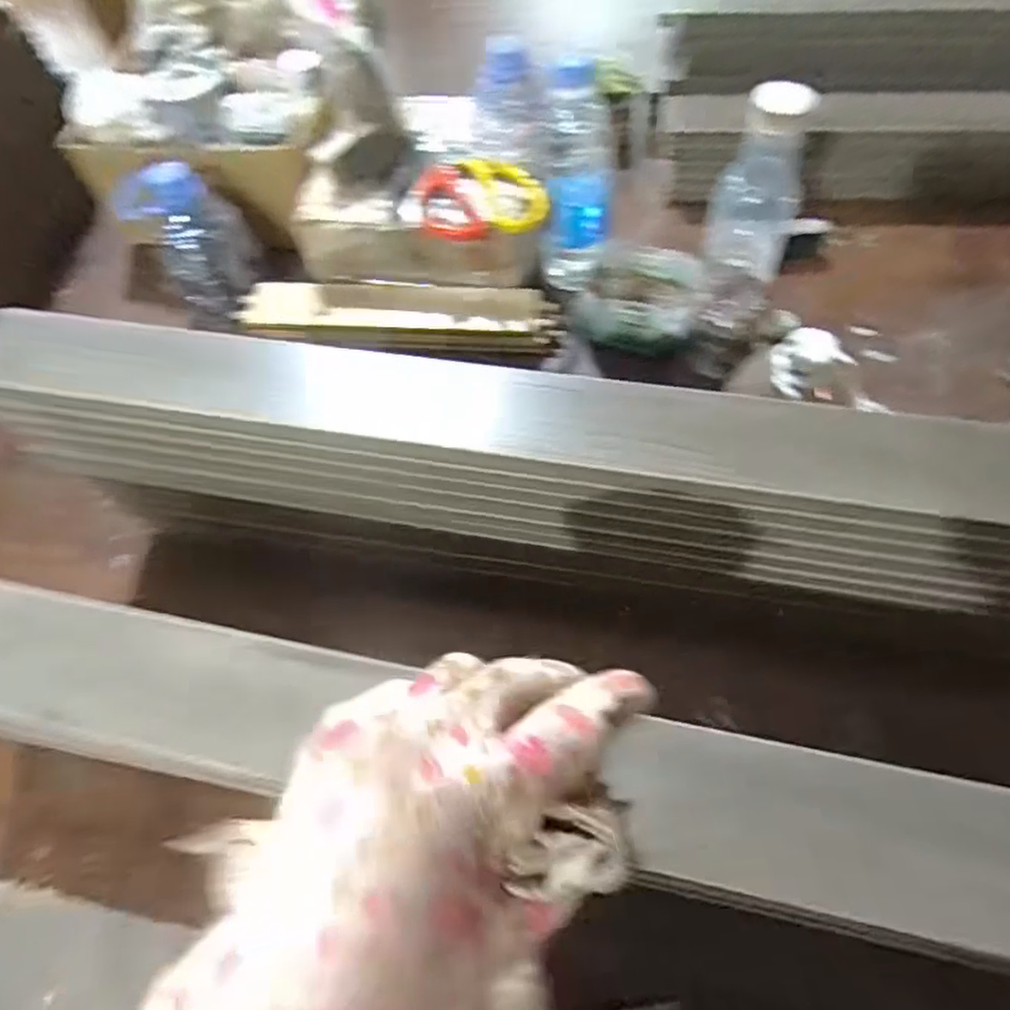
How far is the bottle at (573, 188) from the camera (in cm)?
62.7
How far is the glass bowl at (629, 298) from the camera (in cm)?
63.8
